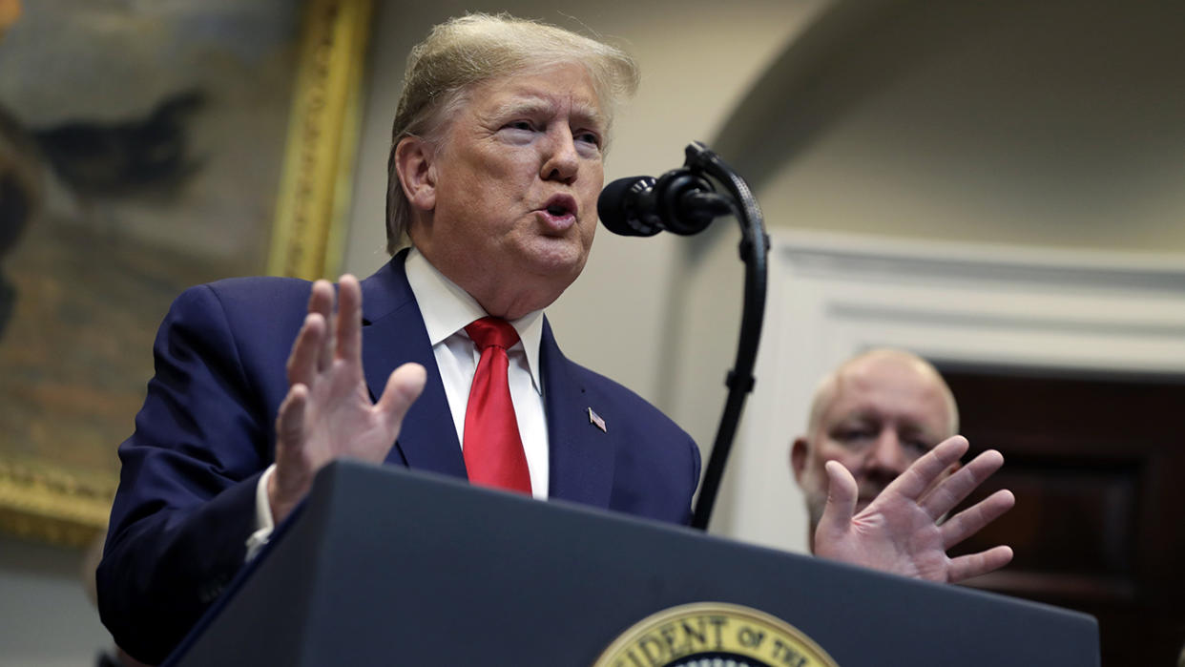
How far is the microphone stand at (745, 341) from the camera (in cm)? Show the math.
Edges: (701, 145), (706, 530)
Real size ≈ 27.6 cm
Size in pixels = √((706 - 701)² + (530 - 145)²) = 385 px
Focal length ≈ 3240 px
Depth = focal length · real size / size in pixels = 3240 · 27.6 / 385 = 232.3 cm
